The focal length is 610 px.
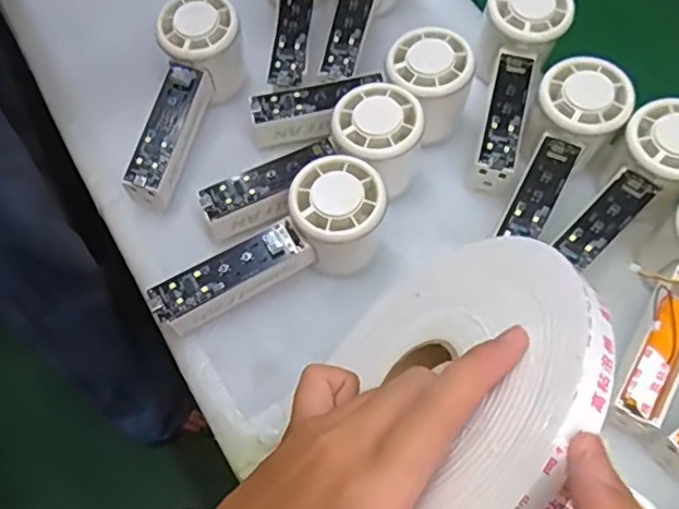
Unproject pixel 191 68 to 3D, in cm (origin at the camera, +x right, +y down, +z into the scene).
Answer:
(-10.3, -12.8, 42.4)

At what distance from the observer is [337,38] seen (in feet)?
1.502

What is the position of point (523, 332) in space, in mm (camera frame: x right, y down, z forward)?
(66, 29, 222)

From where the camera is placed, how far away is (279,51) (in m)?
0.448

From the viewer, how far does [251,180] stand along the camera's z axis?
0.389 meters

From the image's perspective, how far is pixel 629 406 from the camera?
346 millimetres

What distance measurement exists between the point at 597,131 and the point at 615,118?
0.012 metres

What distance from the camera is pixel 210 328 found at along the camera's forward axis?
1.228 feet

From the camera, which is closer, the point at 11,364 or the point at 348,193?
the point at 348,193

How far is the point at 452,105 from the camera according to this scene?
441 mm

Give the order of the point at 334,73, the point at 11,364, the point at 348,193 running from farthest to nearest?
the point at 11,364, the point at 334,73, the point at 348,193

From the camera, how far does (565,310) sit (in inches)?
8.63

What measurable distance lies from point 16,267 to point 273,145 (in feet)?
1.351

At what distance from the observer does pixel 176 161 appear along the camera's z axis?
41.7 centimetres

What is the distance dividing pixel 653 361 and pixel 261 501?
0.816 ft

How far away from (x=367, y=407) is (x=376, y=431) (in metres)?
0.015

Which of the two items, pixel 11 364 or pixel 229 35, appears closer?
pixel 229 35

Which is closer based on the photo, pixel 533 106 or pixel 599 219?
pixel 599 219

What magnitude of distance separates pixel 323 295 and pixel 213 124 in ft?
0.539

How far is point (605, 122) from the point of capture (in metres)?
0.406

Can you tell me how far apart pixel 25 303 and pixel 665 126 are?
67.8cm

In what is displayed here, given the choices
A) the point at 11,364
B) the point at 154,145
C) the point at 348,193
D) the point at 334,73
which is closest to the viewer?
the point at 348,193

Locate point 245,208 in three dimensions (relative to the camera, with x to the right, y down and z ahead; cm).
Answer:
(-6.1, -2.9, 38.9)
